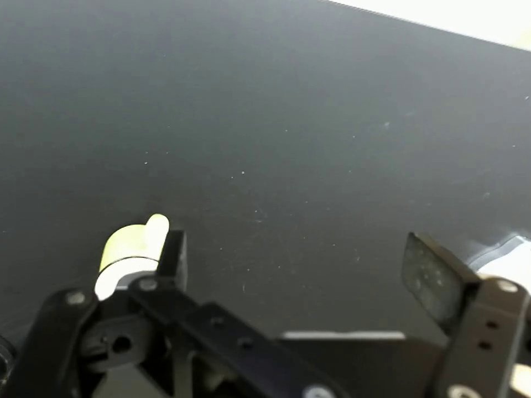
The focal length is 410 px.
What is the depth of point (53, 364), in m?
0.08
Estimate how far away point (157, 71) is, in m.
0.45
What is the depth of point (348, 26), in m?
0.46
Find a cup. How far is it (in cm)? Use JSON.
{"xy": [125, 246], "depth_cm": 47.4}
